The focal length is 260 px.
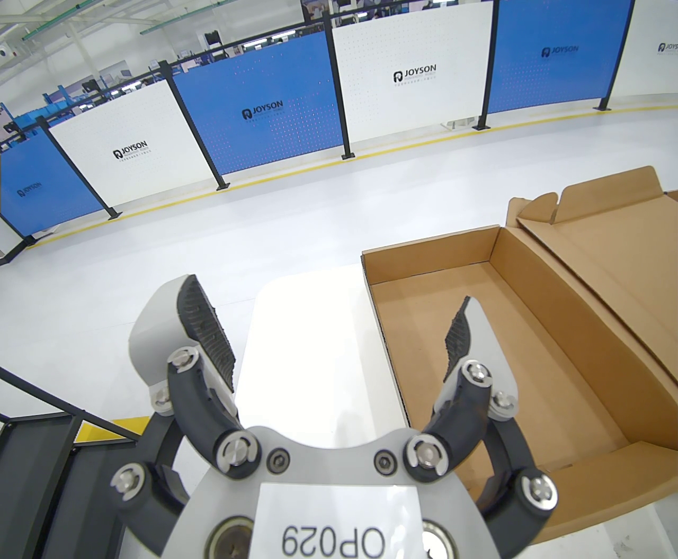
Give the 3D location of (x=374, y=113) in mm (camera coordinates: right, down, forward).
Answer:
(501, -1734, 2561)

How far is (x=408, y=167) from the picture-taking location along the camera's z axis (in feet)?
7.612

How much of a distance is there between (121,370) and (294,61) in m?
2.683

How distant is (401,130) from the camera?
273.5 cm

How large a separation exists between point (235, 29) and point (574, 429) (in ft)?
14.282

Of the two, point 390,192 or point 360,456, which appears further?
point 390,192

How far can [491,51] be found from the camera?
2.296m

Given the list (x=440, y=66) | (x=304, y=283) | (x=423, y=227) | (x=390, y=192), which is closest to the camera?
(x=304, y=283)

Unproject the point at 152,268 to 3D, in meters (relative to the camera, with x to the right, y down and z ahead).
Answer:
(-1.355, -0.100, 1.932)

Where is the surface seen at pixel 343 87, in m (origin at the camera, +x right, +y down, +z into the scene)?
(0.166, -1.853, 2.360)

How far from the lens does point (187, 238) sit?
2132 mm

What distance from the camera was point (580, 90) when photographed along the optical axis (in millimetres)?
2594

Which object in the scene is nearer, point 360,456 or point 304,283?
point 360,456

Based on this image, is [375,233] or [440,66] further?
[440,66]

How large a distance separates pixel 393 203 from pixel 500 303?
1.766 m

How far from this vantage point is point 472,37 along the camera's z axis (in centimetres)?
221.6

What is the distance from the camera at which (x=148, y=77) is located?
2.023 meters

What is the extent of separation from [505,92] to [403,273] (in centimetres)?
348.9

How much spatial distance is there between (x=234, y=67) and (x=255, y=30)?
56.46 inches

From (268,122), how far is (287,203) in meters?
0.912

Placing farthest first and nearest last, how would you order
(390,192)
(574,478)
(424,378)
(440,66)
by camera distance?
(440,66), (390,192), (424,378), (574,478)

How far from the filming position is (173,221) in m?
2.405

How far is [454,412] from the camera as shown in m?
0.073
